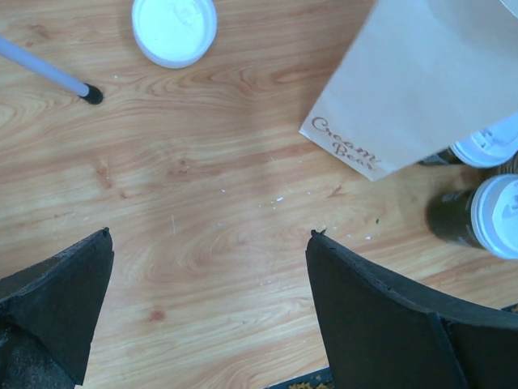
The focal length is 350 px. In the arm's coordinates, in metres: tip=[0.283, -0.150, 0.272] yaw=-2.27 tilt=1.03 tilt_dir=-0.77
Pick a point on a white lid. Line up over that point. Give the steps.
White lid: at (174, 23)
Spot straight below the gripper: (179, 241)
Gap right in the picture ≈ -0.016 m
Gap up in the picture ≈ 0.238 m
Picture right, in the arm's axes = (cos(yaw), sin(yaw)) = (cos(-2.27), sin(-2.27)) = (-0.644, -0.765)
Picture up, in the arm's axes = (-sin(yaw), cos(yaw)) = (0.765, -0.644)
Move = gap right × picture right + gap up × picture up = -0.016 × (-0.644, -0.765) + 0.238 × (0.765, -0.644) = (0.192, -0.141) m
New position = tip + move = (0.283, -0.150) + (0.192, -0.141) = (0.475, -0.291) m
Distance to move = √(0.192² + (-0.141)²) = 0.238 m
Lined up to begin with (within 0.02 m)? 0.238 ≥ 0.02, so no
